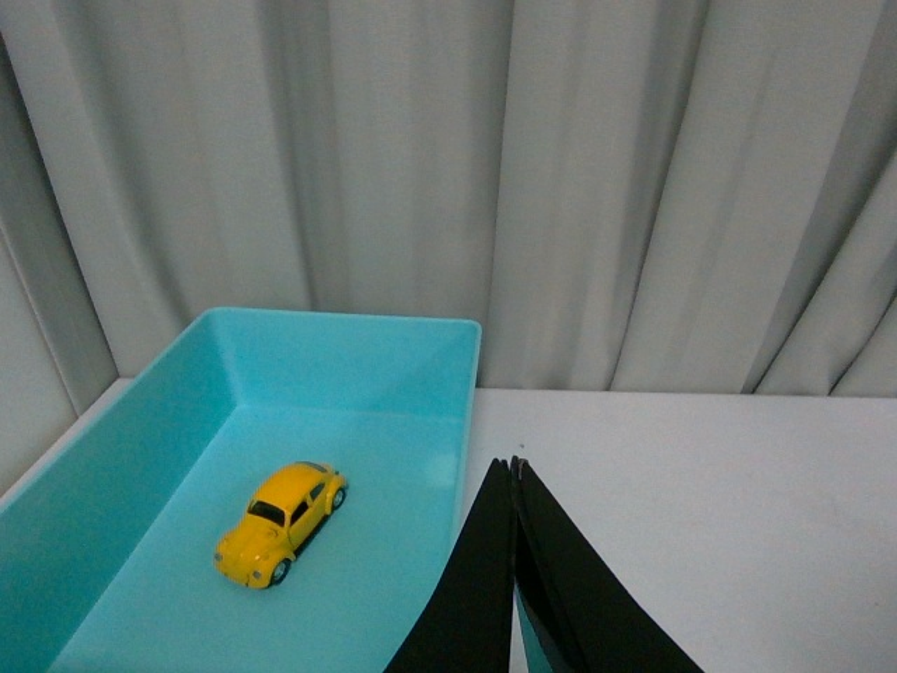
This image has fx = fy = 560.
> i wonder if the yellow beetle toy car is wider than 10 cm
No
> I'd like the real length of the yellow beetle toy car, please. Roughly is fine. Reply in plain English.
Along its longest axis, the yellow beetle toy car measures 10 cm.
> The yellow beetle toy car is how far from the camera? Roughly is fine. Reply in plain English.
The range from the camera to the yellow beetle toy car is 36 cm.
